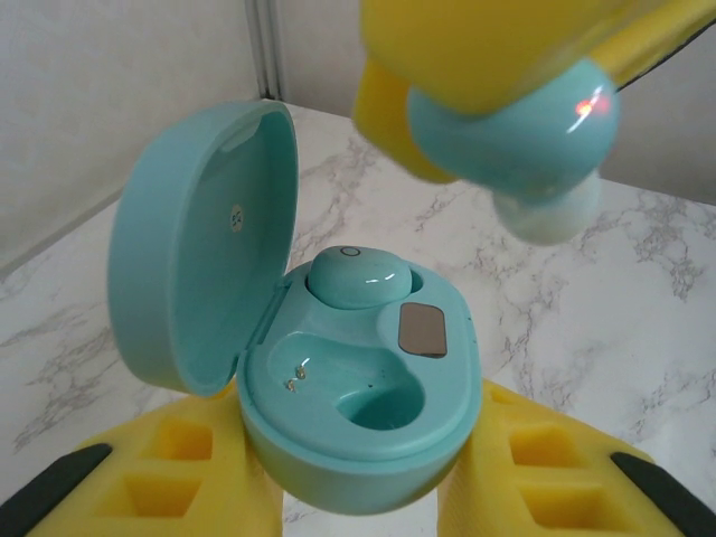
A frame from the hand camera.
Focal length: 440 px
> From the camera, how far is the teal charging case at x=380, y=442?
around 60 millimeters
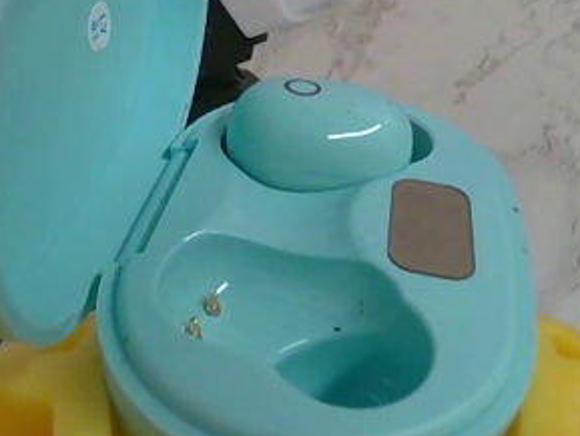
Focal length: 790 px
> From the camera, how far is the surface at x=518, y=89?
around 583 millimeters
